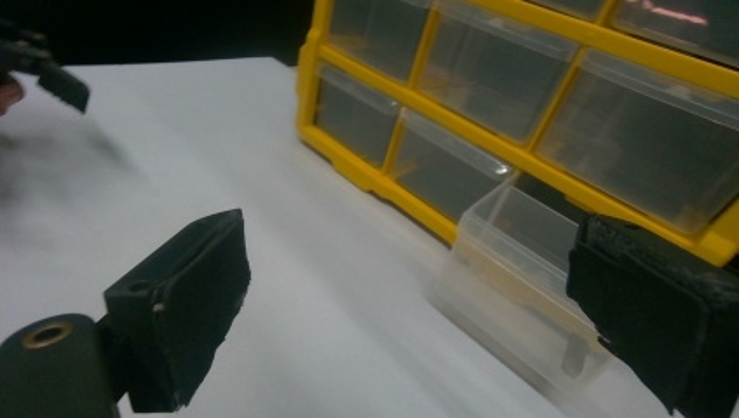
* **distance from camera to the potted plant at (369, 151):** Not found
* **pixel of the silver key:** Not in this picture
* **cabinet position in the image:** (539, 96)
